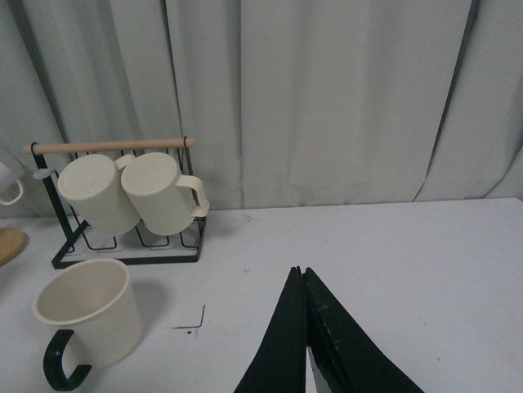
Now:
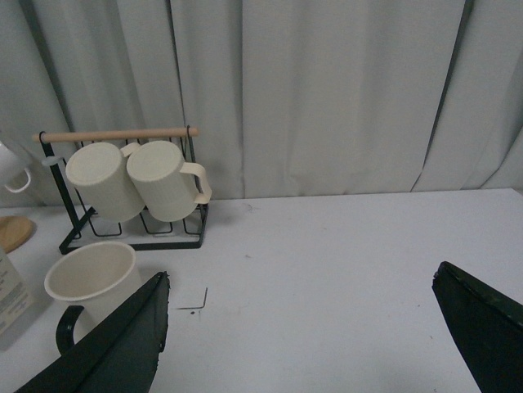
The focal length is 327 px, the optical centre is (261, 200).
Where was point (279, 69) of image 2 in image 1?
[278, 77]
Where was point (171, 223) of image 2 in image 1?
[167, 237]
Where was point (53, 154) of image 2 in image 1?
[46, 166]
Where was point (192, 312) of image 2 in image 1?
[189, 331]
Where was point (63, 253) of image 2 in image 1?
[55, 268]
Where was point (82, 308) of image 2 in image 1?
[72, 332]
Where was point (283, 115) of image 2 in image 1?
[283, 125]
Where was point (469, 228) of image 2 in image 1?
[474, 240]
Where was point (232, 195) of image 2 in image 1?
[231, 205]
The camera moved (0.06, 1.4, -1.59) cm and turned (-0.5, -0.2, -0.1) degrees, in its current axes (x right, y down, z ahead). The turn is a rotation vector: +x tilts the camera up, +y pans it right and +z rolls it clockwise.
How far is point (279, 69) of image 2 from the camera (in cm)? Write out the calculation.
In image 1: (278, 77)
Lens distortion: small
With the camera's turn undone = (278, 77) rotated by (0.5, 0.2, 0.1) degrees = (279, 74)
Shift in y = 74 - 69 = 5 px, too small to triangulate
Estimated depth ≈ 48.4 cm
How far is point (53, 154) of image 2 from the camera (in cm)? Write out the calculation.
In image 1: (46, 166)
Lens distortion: small
With the camera's turn undone = (46, 166) rotated by (0.5, 0.2, 0.1) degrees = (47, 163)
Shift in y = 163 - 154 = 9 px, too small to triangulate
Estimated depth ≈ 49.6 cm
